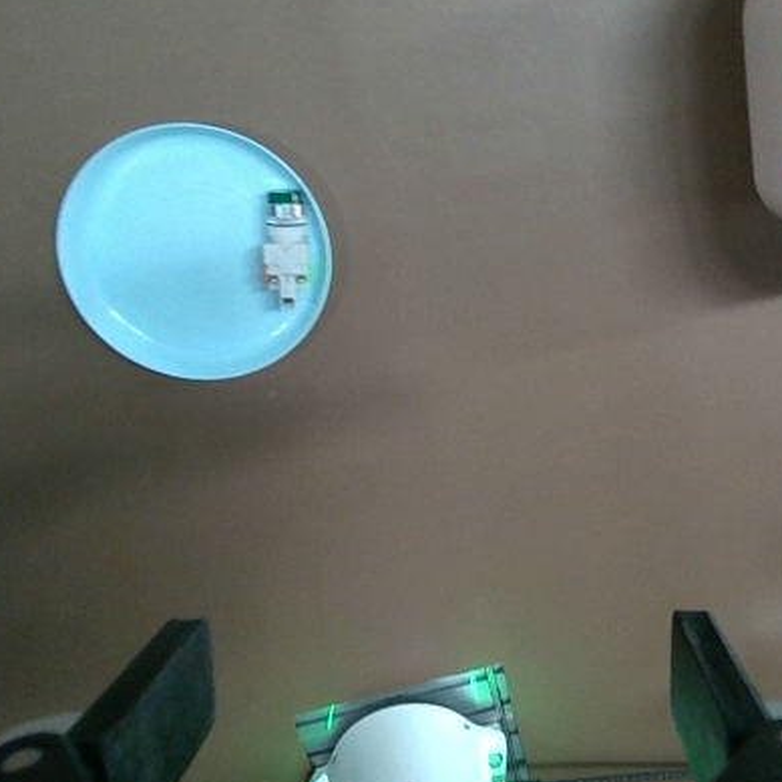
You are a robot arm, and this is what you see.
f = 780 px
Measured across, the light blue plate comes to 18.7 centimetres.
